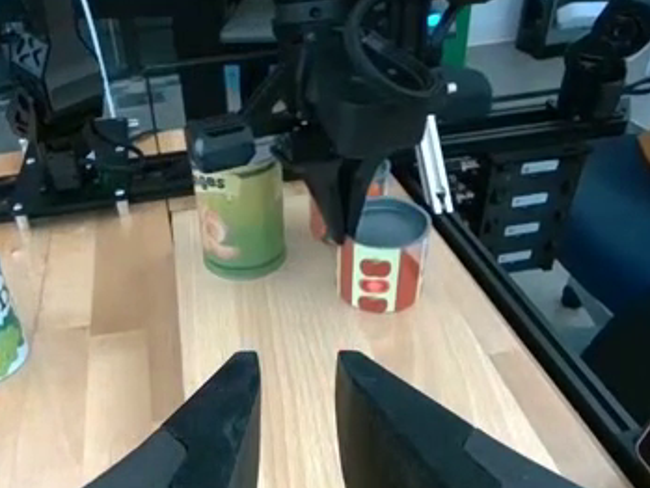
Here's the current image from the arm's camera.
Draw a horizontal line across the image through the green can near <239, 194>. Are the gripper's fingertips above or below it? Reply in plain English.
The gripper's fingertips appear below the green can near <239, 194> in the image.
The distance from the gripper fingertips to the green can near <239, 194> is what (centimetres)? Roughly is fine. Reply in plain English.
Measured from the fingertips, the green can near <239, 194> is 32 cm away.
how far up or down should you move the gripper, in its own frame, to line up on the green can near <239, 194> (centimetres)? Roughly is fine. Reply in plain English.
For the arm to point straight at the green can near <239, 194>, its up/down shift in the tool frame is 4 cm down.
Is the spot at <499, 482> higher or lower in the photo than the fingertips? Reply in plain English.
In the photo, the spot at <499, 482> appears lower than the fingertips.
